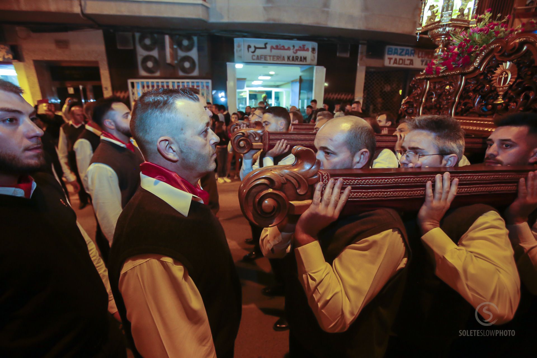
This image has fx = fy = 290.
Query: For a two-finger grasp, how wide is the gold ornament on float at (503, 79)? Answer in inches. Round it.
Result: Looks like 5 in.
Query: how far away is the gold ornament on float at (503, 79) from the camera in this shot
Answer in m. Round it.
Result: About 1.58 m.
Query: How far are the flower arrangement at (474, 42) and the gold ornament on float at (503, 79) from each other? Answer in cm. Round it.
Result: That's roughly 38 cm.
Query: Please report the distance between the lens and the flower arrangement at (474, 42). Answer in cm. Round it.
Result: Roughly 180 cm.
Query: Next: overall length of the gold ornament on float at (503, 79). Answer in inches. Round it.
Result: I'd put the gold ornament on float at (503, 79) at 9 in.
